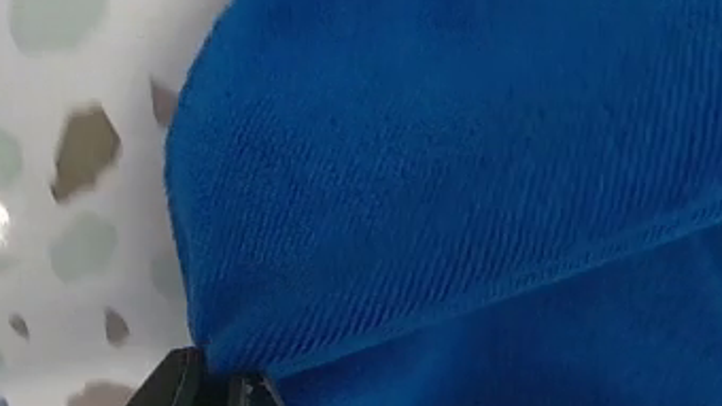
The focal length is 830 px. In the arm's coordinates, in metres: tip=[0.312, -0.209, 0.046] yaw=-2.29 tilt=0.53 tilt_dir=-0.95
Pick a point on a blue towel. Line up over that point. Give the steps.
Blue towel: at (555, 215)
Where the gripper would land: (208, 341)
Offset right in the picture ≈ 0.062 m
Offset up in the picture ≈ 0.026 m
Picture right, in the arm's axes = (cos(yaw), sin(yaw)) = (cos(-2.29), sin(-2.29)) = (-0.659, -0.752)
Picture up, in the arm's axes = (-sin(yaw), cos(yaw)) = (0.752, -0.659)
Move = offset right × picture right + offset up × picture up = 0.062 × (-0.659, -0.752) + 0.026 × (0.752, -0.659) = (-0.021, -0.064) m
Goal = tip + move = (0.312, -0.209) + (-0.021, -0.064) = (0.291, -0.273) m
Distance to move = √((-0.021)² + (-0.064)²) = 0.067 m
Already lined up (within 0.02 m)? 0.067 ≥ 0.02, so no
